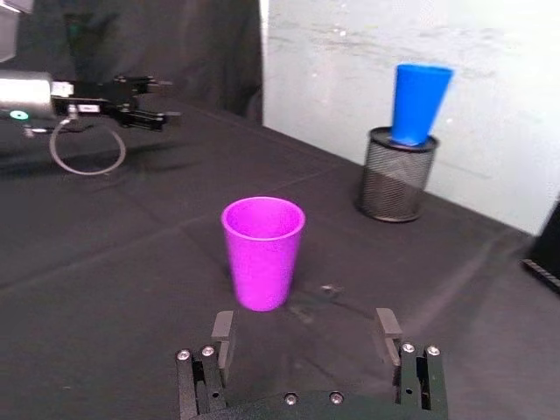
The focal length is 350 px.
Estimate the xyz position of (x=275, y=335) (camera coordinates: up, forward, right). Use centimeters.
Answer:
(-9.9, 27.4, -0.3)

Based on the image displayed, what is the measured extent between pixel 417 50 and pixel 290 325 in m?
0.67

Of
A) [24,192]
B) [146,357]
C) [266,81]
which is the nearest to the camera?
[146,357]

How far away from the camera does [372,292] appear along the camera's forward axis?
0.32 m

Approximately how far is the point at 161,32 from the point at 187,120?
0.28 metres

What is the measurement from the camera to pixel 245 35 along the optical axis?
3.295 feet

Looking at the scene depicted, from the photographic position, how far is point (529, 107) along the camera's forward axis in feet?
1.95

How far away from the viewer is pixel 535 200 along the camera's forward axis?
63.0 centimetres

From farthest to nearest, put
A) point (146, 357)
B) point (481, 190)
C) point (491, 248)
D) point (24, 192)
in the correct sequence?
point (481, 190) > point (24, 192) > point (491, 248) > point (146, 357)

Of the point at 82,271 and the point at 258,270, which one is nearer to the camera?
the point at 258,270

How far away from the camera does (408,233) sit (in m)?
0.41

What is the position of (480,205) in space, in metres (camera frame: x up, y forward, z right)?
(0.012, 0.709, 0.417)

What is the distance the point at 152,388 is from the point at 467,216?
41.5cm

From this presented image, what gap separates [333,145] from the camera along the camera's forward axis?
3.209 feet

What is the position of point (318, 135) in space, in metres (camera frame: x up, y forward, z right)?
(0.222, 1.013, 0.114)

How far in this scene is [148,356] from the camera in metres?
0.25

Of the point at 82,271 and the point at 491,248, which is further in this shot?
the point at 491,248

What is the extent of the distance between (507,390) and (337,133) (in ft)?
2.59

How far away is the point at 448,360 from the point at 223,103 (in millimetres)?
947

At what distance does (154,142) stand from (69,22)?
37.5 centimetres

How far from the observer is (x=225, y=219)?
0.27 meters

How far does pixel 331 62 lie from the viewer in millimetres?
899
